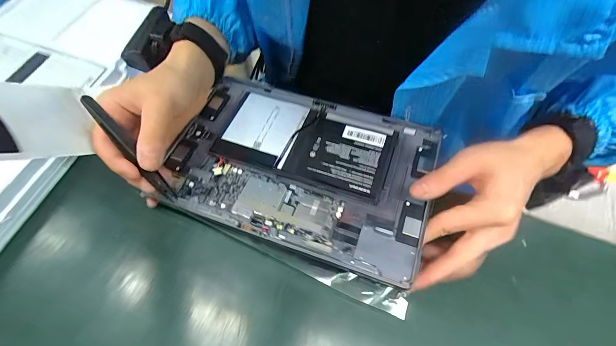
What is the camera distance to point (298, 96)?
0.358 metres

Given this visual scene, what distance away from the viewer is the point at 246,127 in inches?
13.43

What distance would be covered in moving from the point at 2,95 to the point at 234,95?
0.809 ft

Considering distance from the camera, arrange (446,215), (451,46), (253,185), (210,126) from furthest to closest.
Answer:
(210,126), (253,185), (446,215), (451,46)

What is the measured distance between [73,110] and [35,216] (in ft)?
0.781

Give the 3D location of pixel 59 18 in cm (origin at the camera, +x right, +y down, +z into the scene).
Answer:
(-57.1, -35.6, 72.9)

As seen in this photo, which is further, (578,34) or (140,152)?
(140,152)

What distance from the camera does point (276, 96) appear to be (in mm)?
363

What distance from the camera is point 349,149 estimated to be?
321 millimetres

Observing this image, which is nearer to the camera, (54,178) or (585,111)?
(585,111)

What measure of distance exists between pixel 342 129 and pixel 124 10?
3.290ft

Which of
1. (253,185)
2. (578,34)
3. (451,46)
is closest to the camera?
(578,34)

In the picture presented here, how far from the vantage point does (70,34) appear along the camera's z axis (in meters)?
0.739

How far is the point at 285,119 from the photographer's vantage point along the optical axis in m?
0.347

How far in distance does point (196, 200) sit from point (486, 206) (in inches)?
10.00

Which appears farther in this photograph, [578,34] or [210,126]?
[210,126]

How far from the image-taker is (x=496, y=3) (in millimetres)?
204

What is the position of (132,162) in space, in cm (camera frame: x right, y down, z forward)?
(-14.5, -0.9, 26.2)

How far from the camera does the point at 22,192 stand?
0.992ft

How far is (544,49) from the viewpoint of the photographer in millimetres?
211

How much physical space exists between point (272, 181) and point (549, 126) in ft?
0.854

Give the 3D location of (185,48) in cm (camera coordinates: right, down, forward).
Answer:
(-12.4, -12.6, 32.1)

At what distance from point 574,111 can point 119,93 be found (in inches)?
16.57
